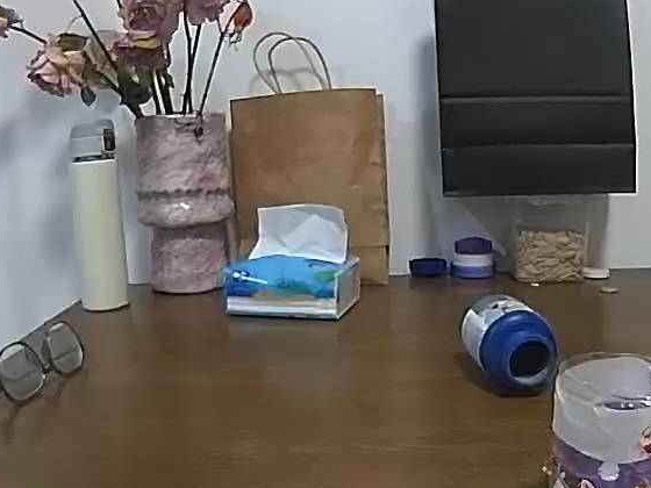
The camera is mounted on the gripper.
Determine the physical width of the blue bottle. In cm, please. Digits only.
7.8

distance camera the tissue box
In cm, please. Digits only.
81.2

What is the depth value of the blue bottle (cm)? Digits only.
55.3

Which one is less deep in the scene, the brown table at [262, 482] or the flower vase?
brown table

